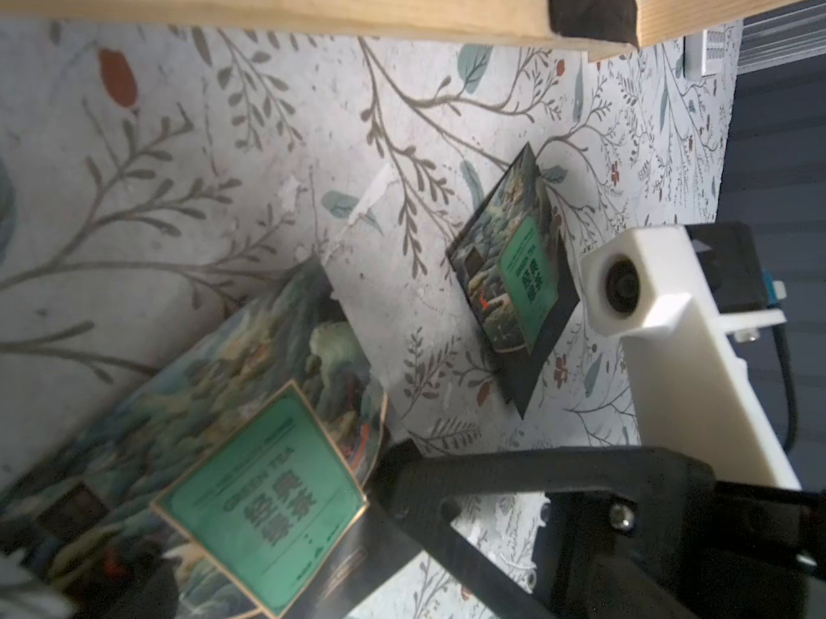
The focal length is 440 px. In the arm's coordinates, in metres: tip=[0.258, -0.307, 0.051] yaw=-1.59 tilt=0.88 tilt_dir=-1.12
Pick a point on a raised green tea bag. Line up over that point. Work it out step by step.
Raised green tea bag: at (250, 503)
Where the gripper would land: (292, 528)
Gap right in the image: about -0.011 m
Gap up in the image: about 0.010 m
Image right, in the arm's axes = (cos(yaw), sin(yaw)) = (cos(-1.59), sin(-1.59)) = (-0.019, -1.000)
Image up, in the arm's axes = (-sin(yaw), cos(yaw)) = (1.000, -0.019)
Move = gap right * image right + gap up * image up = -0.011 * (-0.019, -1.000) + 0.010 * (1.000, -0.019) = (0.010, 0.011) m
New position = tip + move = (0.258, -0.307) + (0.010, 0.011) = (0.268, -0.296) m
Distance to move = sqrt(0.010^2 + 0.011^2) = 0.015 m
Lined up before moving (within 0.02 m)? 0.015 < 0.02, so yes
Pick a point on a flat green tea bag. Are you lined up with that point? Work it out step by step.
Flat green tea bag: at (513, 279)
Where the gripper would land: (292, 528)
Gap right in the image: about 0.112 m
Gap up in the image: about 0.060 m
Image right, in the arm's axes = (cos(yaw), sin(yaw)) = (cos(-1.59), sin(-1.59)) = (-0.019, -1.000)
Image up, in the arm's axes = (-sin(yaw), cos(yaw)) = (1.000, -0.019)
Move = gap right * image right + gap up * image up = 0.112 * (-0.019, -1.000) + 0.060 * (1.000, -0.019) = (0.058, -0.113) m
New position = tip + move = (0.258, -0.307) + (0.058, -0.113) = (0.316, -0.420) m
Distance to move = sqrt(0.058^2 + (-0.113)^2) = 0.127 m
Lined up (within 0.02 m)? 0.127 >= 0.02, so no
